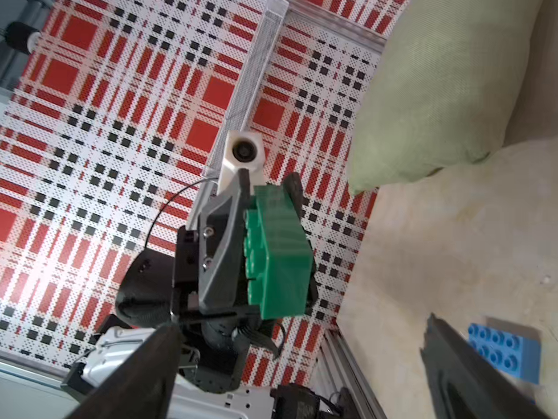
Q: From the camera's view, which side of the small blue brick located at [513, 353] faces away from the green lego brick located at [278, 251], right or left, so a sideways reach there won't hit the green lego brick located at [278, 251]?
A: right
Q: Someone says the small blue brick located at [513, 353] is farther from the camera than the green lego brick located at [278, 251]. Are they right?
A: yes
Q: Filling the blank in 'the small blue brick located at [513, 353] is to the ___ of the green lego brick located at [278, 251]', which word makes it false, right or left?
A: left
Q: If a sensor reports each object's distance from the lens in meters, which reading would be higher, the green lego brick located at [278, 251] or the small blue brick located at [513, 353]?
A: the small blue brick
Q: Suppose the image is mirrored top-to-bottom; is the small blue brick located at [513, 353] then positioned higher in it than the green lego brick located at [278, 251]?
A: yes
